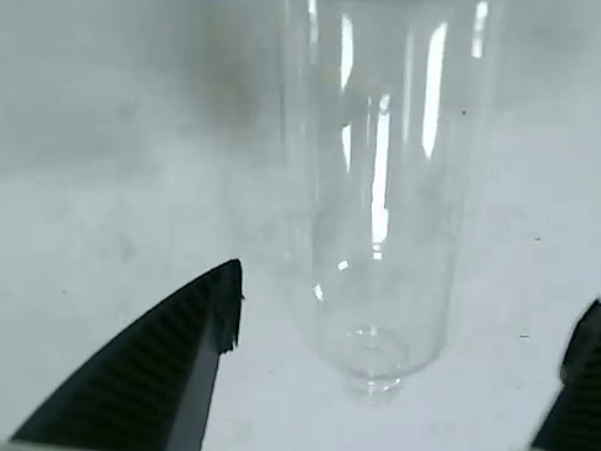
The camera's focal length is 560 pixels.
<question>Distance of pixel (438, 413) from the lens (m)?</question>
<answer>It's roughly 0.225 metres from the lens.</answer>
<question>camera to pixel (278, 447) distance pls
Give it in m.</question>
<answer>Maybe 0.222 metres.</answer>
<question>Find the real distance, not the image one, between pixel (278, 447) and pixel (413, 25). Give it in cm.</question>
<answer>Roughly 16.5 centimetres in a straight line.</answer>
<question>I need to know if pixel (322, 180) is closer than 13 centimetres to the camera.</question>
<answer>no</answer>
